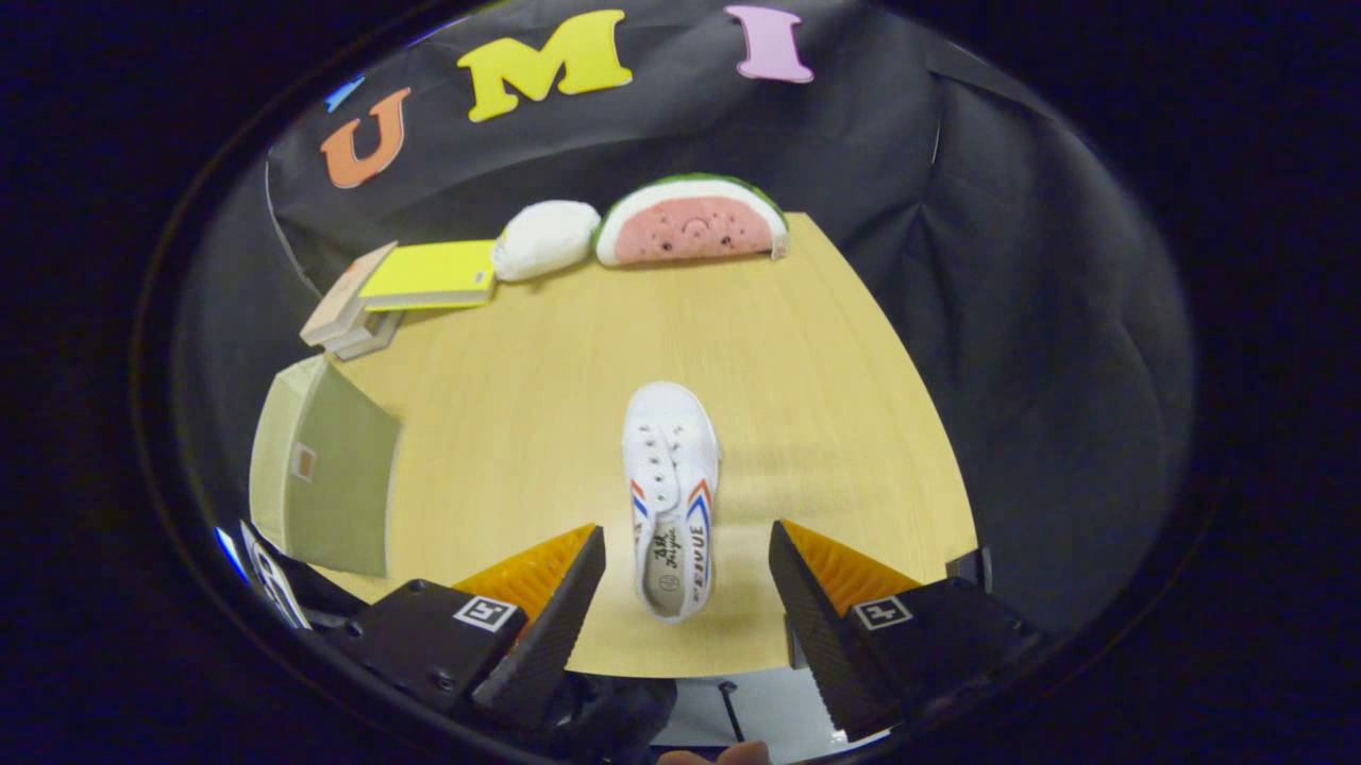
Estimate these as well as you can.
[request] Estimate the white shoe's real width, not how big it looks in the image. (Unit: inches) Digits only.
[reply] 2.3
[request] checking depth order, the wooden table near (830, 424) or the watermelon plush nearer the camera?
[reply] wooden table
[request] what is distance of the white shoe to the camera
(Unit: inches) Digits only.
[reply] 9.1
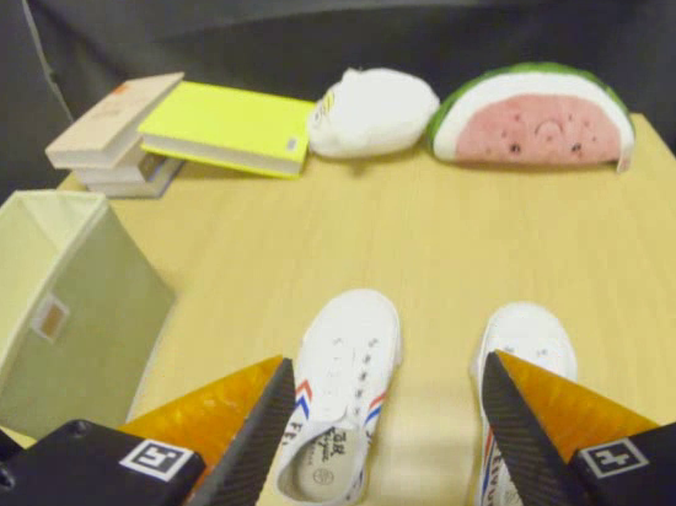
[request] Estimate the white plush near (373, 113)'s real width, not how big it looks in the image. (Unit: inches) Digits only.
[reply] 7.2
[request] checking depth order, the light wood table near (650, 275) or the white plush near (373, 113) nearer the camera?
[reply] light wood table
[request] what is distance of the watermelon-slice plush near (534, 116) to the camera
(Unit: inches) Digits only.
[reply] 18.6
